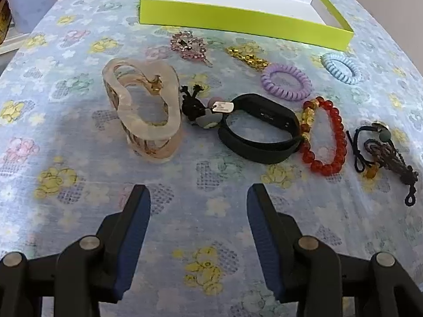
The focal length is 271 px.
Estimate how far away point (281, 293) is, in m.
0.062
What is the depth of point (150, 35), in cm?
28.6
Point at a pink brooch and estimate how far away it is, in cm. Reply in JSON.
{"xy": [188, 44], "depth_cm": 27.9}
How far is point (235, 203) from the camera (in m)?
0.171
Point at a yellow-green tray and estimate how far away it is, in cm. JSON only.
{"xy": [245, 20], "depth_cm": 29.8}
